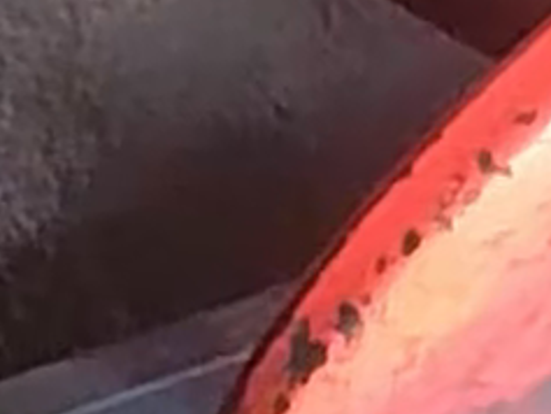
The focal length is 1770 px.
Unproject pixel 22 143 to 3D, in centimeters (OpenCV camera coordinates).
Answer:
(-12.2, -3.1, 84.9)

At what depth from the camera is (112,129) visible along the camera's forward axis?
87.6cm

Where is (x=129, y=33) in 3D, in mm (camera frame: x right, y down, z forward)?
(-75, -88, 903)

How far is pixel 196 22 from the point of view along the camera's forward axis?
90.6cm

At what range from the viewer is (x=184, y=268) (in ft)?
2.666

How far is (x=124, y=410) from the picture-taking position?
68.1 centimetres

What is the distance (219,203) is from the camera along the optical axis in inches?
33.23

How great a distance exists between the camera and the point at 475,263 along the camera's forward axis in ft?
1.003

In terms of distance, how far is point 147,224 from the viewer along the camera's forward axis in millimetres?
835

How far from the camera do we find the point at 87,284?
31.68 inches

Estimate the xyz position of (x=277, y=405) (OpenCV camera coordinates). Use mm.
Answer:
(0, 36, 324)

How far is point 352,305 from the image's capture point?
31.2cm
